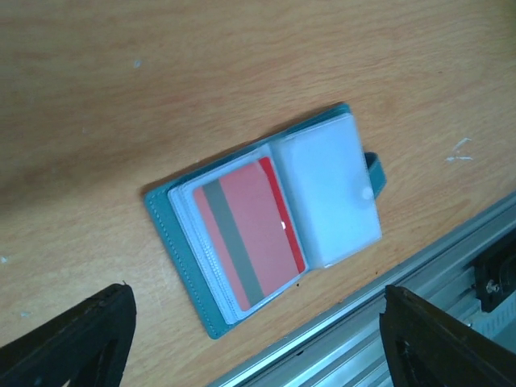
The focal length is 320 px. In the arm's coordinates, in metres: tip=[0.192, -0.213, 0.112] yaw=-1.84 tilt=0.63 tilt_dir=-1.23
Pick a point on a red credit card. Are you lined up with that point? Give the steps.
Red credit card: at (246, 238)
Where the gripper would land if it went straight down: (172, 235)
Gap right in the image ≈ 0.043 m
Gap up in the image ≈ -0.006 m
Image right, in the arm's axes = (cos(yaw), sin(yaw)) = (cos(-1.84), sin(-1.84)) = (-0.266, -0.964)
Image up, in the arm's axes = (-sin(yaw), cos(yaw)) = (0.964, -0.266)
Move = gap right × image right + gap up × image up = 0.043 × (-0.266, -0.964) + (-0.006) × (0.964, -0.266) = (-0.017, -0.040) m
Target = tip + move = (0.192, -0.213) + (-0.017, -0.040) = (0.175, -0.253) m
Distance to move = √((-0.017)² + (-0.040)²) = 0.043 m
Lined up (within 0.02 m)? 0.043 ≥ 0.02, so no
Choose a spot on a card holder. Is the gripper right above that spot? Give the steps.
Card holder: at (165, 226)
Where the gripper would land if it went straight down: (172, 235)
Gap right in the image ≈ -0.004 m
Gap up in the image ≈ 0.006 m
Image right, in the arm's axes = (cos(yaw), sin(yaw)) = (cos(-1.84), sin(-1.84)) = (-0.266, -0.964)
Image up, in the arm's axes = (-sin(yaw), cos(yaw)) = (0.964, -0.266)
Move = gap right × image right + gap up × image up = -0.004 × (-0.266, -0.964) + 0.006 × (0.964, -0.266) = (0.007, 0.002) m
Target = tip + move = (0.192, -0.213) + (0.007, 0.002) = (0.199, -0.211) m
Distance to move = √(0.007² + 0.002²) = 0.007 m
Lined up (within 0.02 m)? 0.007 < 0.02, so yes
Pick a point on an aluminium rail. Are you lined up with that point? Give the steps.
Aluminium rail: at (419, 266)
Where the gripper would land if it went straight down: (172, 235)
Gap right in the image ≈ 0.241 m
Gap up in the image ≈ -0.061 m
Image right, in the arm's axes = (cos(yaw), sin(yaw)) = (cos(-1.84), sin(-1.84)) = (-0.266, -0.964)
Image up, in the arm's axes = (-sin(yaw), cos(yaw)) = (0.964, -0.266)
Move = gap right × image right + gap up × image up = 0.241 × (-0.266, -0.964) + (-0.061) × (0.964, -0.266) = (-0.123, -0.216) m
Target = tip + move = (0.192, -0.213) + (-0.123, -0.216) = (0.069, -0.429) m
Distance to move = √((-0.123)² + (-0.216)²) = 0.249 m
Lined up (within 0.02 m)? 0.249 ≥ 0.02, so no
